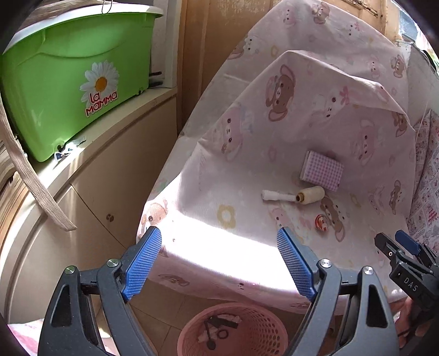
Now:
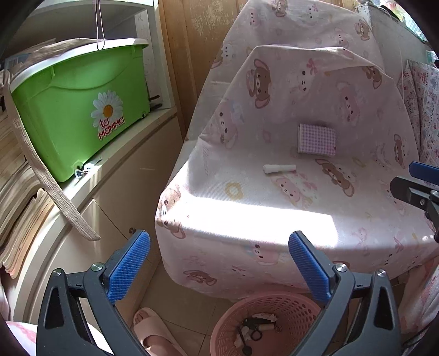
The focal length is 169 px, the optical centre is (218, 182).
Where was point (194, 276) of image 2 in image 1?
[168, 278]
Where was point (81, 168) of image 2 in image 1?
[62, 147]
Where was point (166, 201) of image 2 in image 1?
[151, 217]
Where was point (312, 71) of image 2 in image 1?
[344, 101]
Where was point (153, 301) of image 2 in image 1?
hidden
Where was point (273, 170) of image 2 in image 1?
[271, 198]
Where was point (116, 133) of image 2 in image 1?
[106, 109]
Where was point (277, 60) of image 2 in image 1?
[308, 75]
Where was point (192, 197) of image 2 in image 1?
[180, 215]
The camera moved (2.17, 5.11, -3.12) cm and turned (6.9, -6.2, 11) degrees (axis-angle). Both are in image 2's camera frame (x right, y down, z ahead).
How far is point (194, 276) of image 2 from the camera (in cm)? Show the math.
Match in image 1: (168, 278)
Lens distortion: too large to triangulate
Depth: about 31.3 cm
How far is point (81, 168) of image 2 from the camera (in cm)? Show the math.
Match in image 1: (62, 147)
Lens distortion: too large to triangulate
Depth: about 29.7 cm
